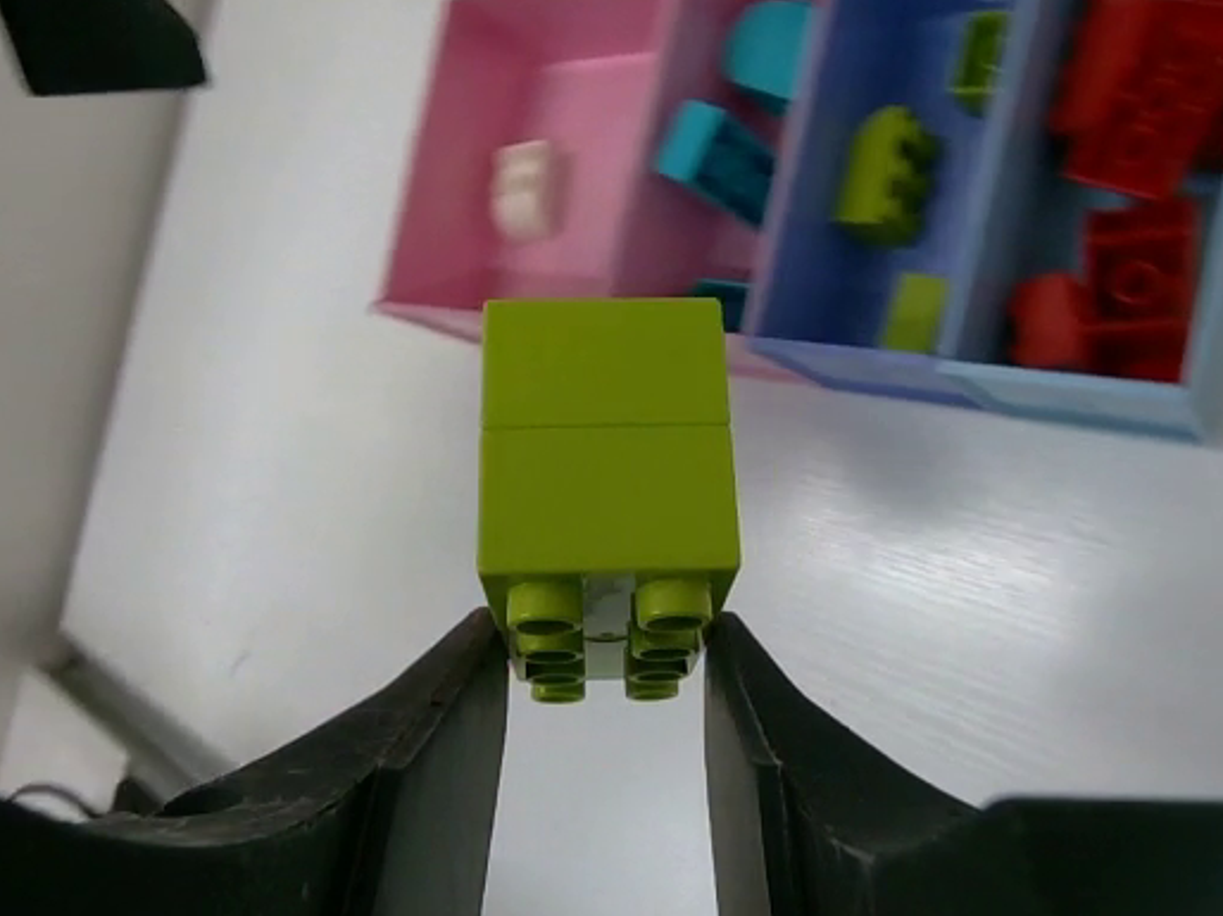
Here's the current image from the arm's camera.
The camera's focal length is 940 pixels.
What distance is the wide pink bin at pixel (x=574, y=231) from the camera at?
roughly 19.6 inches
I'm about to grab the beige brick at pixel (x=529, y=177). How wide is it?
roughly 1.6 inches
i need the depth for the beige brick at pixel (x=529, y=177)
roughly 19.5 inches
